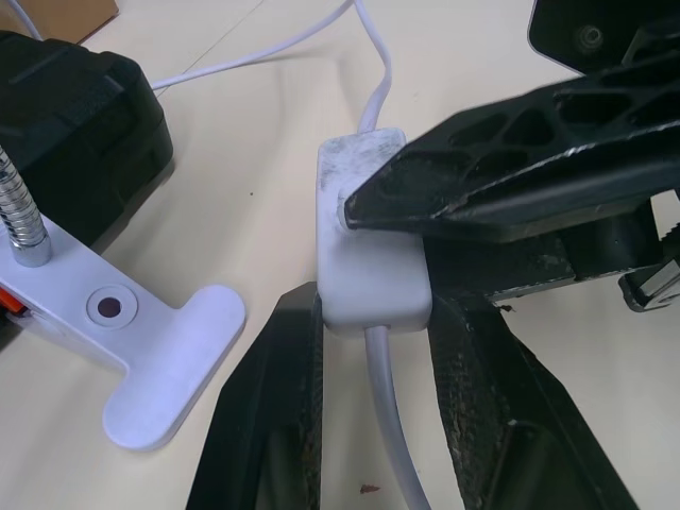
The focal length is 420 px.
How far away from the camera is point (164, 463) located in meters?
0.16

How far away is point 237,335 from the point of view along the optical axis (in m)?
0.19

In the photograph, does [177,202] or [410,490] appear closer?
[410,490]

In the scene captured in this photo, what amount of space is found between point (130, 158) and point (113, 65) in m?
0.05

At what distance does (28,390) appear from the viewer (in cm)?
18.3

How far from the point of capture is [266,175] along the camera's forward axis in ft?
0.87

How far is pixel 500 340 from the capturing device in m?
0.07

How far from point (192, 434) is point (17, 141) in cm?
14.9

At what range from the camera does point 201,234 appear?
23.6 cm

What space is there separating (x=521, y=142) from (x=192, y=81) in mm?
327

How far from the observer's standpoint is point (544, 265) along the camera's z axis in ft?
0.37

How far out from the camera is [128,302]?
0.17 meters

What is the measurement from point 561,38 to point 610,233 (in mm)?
56

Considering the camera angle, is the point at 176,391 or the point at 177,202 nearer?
the point at 176,391

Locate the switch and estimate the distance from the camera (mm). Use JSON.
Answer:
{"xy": [366, 250], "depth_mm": 89}

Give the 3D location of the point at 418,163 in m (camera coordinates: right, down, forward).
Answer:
(0.016, -0.019, 0.085)

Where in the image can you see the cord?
[387, 426]

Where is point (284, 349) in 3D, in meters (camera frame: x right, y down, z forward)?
(-0.009, 0.015, 0.071)

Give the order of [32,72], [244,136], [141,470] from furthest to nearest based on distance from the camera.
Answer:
[244,136] → [32,72] → [141,470]
